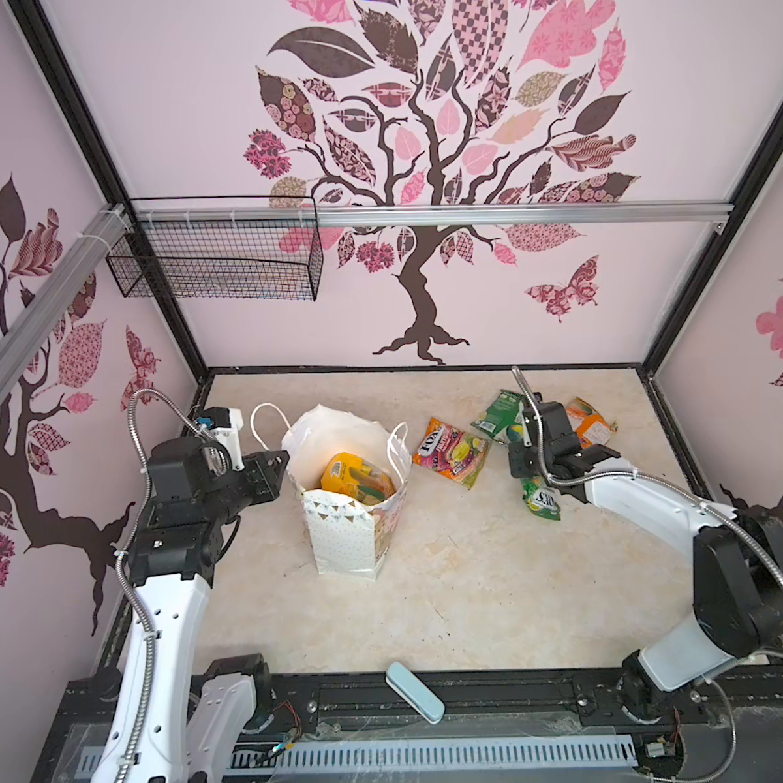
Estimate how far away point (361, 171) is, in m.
0.893
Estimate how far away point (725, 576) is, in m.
0.453
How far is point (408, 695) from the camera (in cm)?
72.9
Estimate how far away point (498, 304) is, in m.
1.156
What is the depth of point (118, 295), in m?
0.873
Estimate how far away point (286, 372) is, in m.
1.248
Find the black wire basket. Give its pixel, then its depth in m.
(273, 243), 0.956 m
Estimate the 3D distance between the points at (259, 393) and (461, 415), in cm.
50.8
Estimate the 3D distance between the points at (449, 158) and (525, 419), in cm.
51.4
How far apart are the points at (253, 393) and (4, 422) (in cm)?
55.7
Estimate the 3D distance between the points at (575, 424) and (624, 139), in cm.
56.8
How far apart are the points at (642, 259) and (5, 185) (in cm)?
117.5
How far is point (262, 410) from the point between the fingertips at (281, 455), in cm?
8.9
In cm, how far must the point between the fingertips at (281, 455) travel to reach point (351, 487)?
16.8
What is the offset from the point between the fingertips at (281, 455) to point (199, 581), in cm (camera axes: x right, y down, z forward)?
-1.8, 10.8, -25.2
